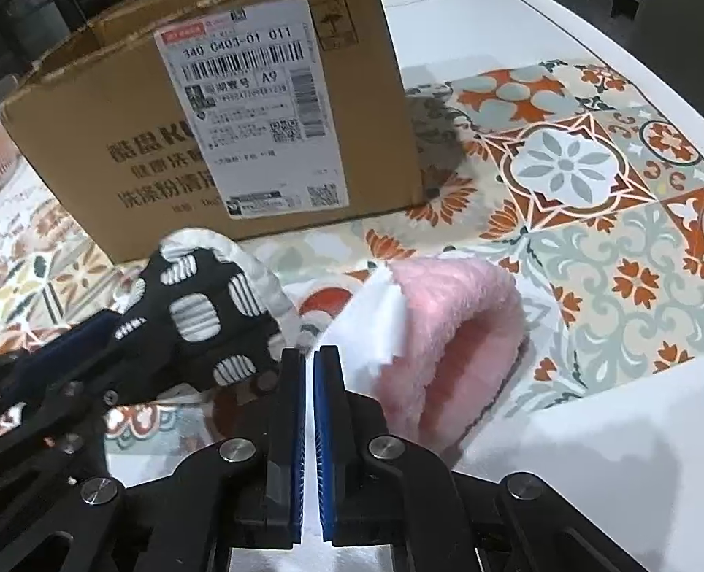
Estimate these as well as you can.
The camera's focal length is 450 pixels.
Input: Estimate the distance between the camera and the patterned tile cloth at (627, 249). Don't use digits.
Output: Two hundred nine millimetres
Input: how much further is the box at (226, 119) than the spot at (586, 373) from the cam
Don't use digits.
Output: Thirty millimetres
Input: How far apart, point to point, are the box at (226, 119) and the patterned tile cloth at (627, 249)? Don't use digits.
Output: Two hundred twenty-two millimetres
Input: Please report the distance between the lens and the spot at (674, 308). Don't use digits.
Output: One hundred eighty-two millimetres
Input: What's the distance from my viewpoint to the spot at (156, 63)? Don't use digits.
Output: One hundred eighty millimetres
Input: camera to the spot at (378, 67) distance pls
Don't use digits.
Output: One hundred ninety-one millimetres
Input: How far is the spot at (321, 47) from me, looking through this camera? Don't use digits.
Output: One hundred eighty-one millimetres
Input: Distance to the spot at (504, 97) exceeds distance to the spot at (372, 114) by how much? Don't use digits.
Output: One hundred seven millimetres
